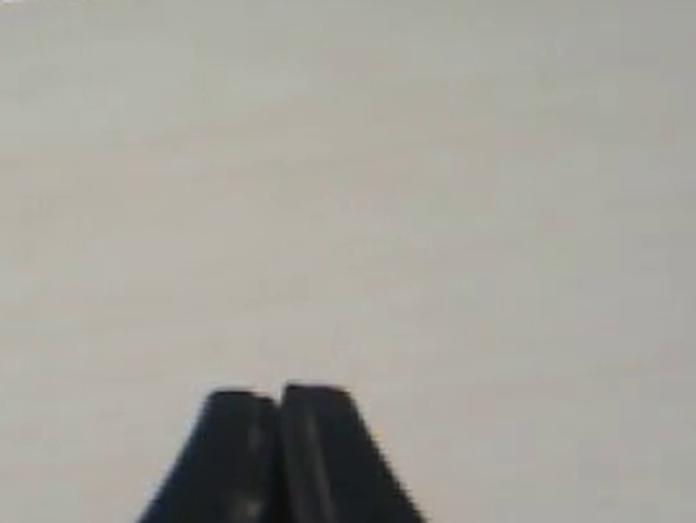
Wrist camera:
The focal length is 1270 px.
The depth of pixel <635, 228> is 47.6 cm.
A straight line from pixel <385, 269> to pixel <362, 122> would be 10.1 cm long.
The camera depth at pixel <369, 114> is 54.6 cm.
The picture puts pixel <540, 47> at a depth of 59.0 cm.
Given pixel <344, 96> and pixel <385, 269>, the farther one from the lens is pixel <344, 96>.
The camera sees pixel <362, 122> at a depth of 54.0 cm.
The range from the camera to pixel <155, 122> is 54.4 cm.
